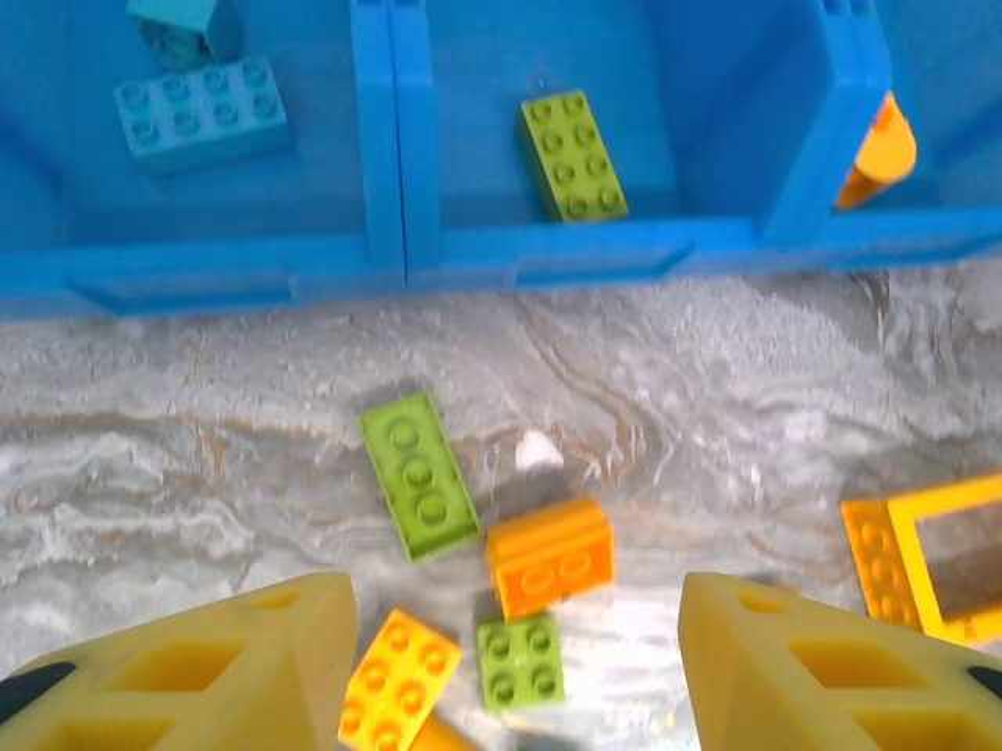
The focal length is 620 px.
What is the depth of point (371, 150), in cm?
18.5
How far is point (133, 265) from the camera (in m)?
0.21
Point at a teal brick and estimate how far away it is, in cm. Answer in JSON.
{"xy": [201, 107], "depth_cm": 25.3}
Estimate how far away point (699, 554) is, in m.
0.28
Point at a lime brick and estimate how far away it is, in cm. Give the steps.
Position in the image: (575, 154)
Endpoints: (535, 174), (605, 146)
Size in the image = sqrt((605 - 535)^2 + (174 - 146)^2) = 75 px
Actual size: about 3.4 cm
Distance from the camera = focal length * actual size / size in the image = 620 * 3.4 / 75 = 28.1 cm
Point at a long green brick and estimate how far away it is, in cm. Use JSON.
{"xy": [418, 474], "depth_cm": 25.3}
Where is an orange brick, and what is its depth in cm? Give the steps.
Position in the image: (548, 557)
Endpoints: (490, 578), (612, 533)
Size in the image = sqrt((612 - 490)^2 + (578 - 533)^2) = 130 px
Actual size: about 4.9 cm
Distance from the camera = focal length * actual size / size in the image = 620 * 4.9 / 130 = 23.4 cm
